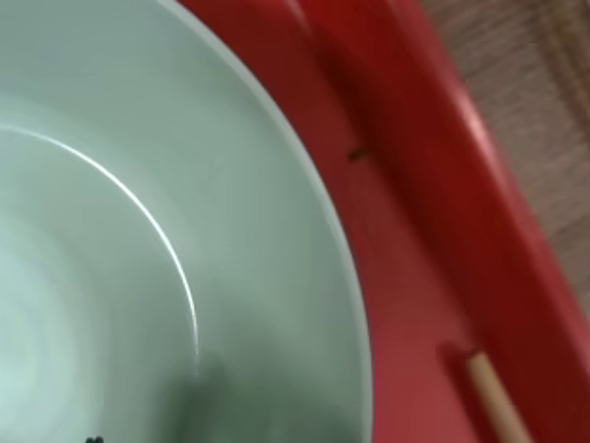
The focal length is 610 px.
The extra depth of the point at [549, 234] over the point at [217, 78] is 63mm.
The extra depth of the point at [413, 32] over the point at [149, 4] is 43mm.
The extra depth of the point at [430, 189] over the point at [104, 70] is 39mm.
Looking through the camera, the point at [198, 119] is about 87mm away.
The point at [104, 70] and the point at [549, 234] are 103mm apart.
